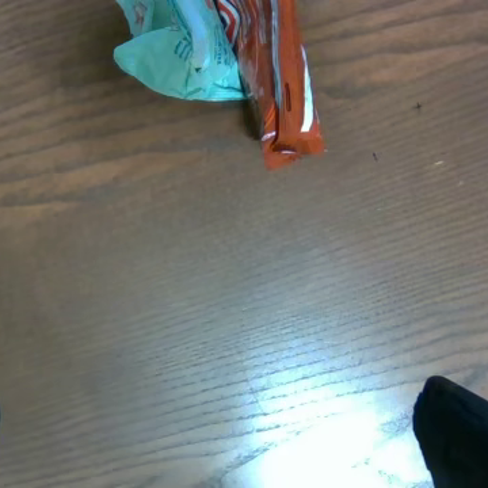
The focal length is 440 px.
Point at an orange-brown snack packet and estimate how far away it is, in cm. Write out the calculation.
Position in the image: (260, 25)
Opposite edges: (244, 85), (306, 65)
Size in the image = √((306 − 244)² + (85 − 65)²) = 65 px
Physical size ≈ 3.4 cm
Distance = focal length × physical size ÷ size in the image = 440 × 3.4 ÷ 65 = 23.0 cm
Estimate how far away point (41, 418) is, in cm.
28.2
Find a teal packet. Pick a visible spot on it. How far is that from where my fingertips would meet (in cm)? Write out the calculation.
Where the fingertips would meet: at (197, 400), depth ≈ 9.5 cm
Teal packet: at (176, 56), depth ≈ 22.4 cm
Forward = object depth − fingertip depth = 22.4 − 9.5 = 12.9 cm
Right of the fingertips ≈ -1.2 cm
Down from the fingertips ≈ -13.0 cm
Straight-line distance = √(forward² + right² + down²) = √(12.9² + (-1.2)² + (-13.0)²) = 18.4 cm
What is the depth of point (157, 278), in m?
0.273
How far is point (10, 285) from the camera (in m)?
0.278
